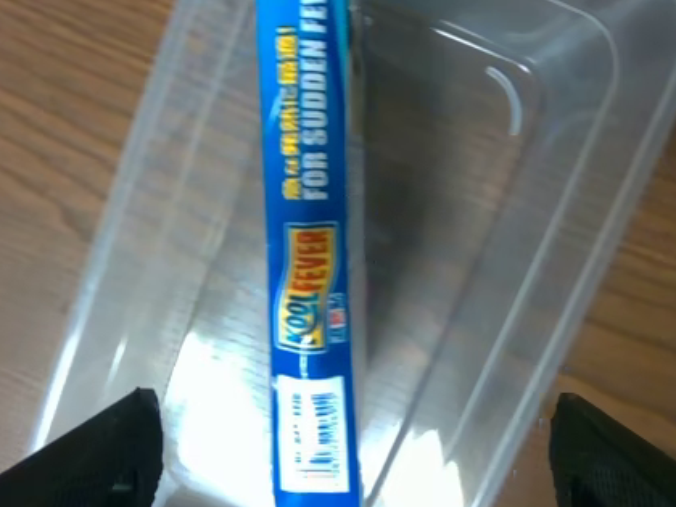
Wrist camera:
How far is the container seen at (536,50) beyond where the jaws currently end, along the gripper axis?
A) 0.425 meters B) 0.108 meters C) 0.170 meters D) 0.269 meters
C
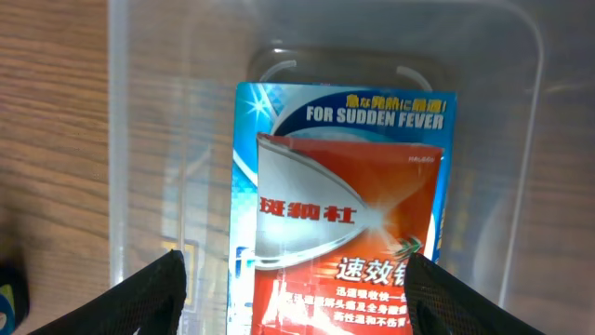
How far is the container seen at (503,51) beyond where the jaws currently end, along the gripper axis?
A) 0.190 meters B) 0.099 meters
B
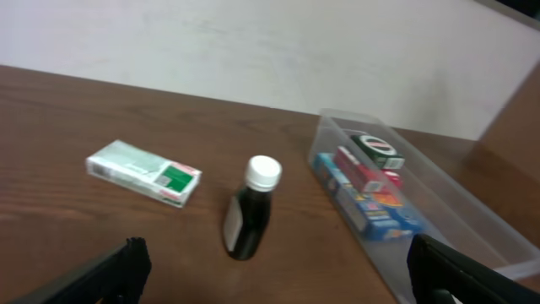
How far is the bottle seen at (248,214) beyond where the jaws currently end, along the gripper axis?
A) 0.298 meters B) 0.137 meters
B
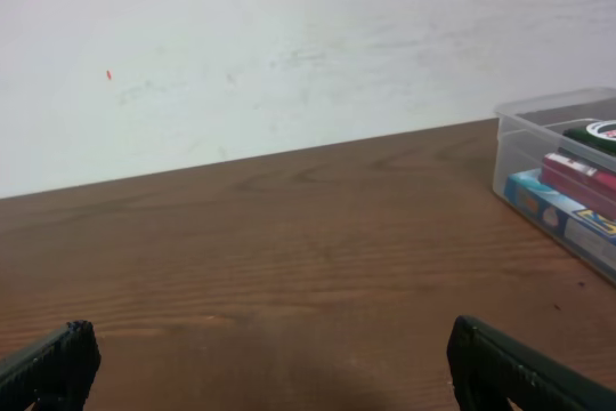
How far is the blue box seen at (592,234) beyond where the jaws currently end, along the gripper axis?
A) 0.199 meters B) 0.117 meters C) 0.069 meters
A
